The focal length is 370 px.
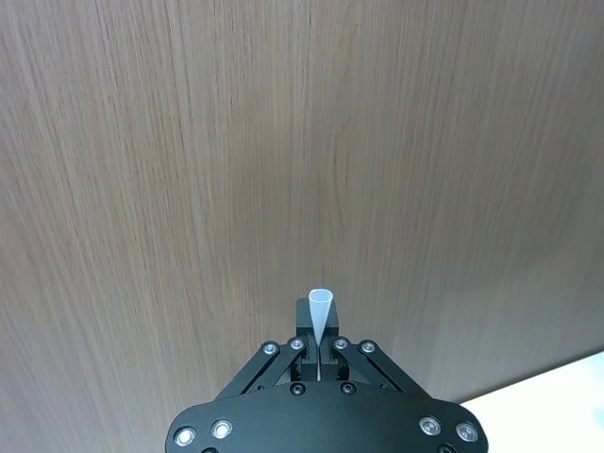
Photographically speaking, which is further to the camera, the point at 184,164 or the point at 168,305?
the point at 168,305

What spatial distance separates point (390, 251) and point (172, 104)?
0.746 feet

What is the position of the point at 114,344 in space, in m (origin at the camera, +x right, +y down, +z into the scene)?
(-0.148, 0.092, 0.292)

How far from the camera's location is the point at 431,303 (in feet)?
1.33

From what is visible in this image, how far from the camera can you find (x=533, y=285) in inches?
18.11

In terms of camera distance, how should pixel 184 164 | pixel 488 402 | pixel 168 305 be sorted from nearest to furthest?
pixel 184 164, pixel 168 305, pixel 488 402

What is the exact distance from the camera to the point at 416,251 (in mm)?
365

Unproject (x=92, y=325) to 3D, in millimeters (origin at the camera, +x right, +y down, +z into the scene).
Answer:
(-158, 73, 279)

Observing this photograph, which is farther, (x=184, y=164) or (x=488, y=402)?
(x=488, y=402)

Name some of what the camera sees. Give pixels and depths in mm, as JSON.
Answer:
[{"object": "straw", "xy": [321, 312], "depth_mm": 167}]

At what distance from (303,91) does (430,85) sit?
10.7 centimetres

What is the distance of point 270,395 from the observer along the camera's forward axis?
12.3cm

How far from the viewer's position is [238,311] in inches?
12.60

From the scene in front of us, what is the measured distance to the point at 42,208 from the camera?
0.23m

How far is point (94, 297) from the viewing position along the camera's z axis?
0.27 m

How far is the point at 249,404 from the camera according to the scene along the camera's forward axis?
0.397 ft

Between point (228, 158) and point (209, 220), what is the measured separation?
49 millimetres

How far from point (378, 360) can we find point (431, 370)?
35.6 centimetres
